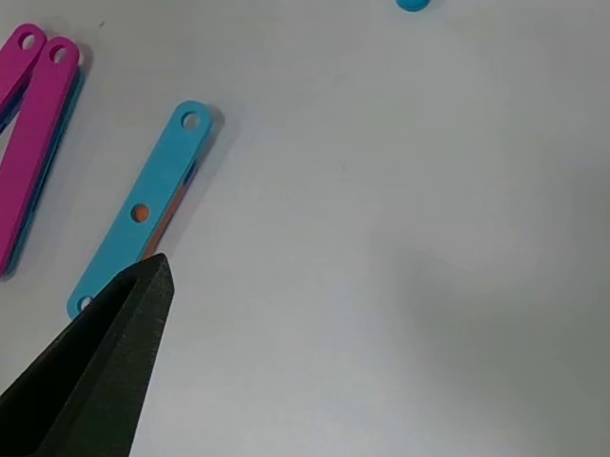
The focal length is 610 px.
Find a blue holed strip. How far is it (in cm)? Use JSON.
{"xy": [77, 82], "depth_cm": 31.4}
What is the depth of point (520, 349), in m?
0.266
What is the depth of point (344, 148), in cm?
29.0
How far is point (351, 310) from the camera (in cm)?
27.9
